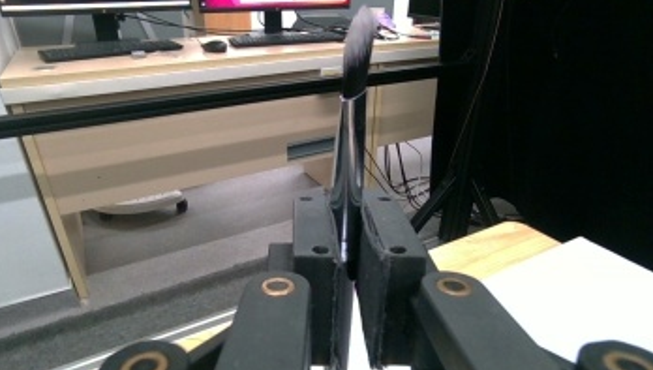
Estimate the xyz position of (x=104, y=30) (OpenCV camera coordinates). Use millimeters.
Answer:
(-836, -577, 1489)

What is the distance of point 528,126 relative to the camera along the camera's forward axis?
1.541 metres

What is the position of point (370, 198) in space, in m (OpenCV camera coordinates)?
(0.011, 0.004, 0.108)

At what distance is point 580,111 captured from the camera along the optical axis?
4.340 ft

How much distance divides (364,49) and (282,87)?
997 millimetres

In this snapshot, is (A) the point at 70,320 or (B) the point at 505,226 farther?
(A) the point at 70,320

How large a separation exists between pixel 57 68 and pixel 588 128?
1.600 m

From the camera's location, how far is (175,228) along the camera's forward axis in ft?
5.767

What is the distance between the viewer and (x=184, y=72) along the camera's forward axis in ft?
3.792

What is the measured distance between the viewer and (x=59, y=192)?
3.879 feet

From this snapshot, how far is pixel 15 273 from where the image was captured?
1178 mm

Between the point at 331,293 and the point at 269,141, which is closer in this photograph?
the point at 331,293

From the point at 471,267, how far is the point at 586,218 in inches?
41.64

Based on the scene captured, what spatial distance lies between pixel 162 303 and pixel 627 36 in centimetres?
159.7

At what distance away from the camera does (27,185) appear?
109.6 centimetres

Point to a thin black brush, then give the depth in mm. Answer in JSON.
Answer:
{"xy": [351, 123], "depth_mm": 100}

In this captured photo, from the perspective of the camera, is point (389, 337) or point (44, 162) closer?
point (389, 337)

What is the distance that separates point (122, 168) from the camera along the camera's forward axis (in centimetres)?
125.2
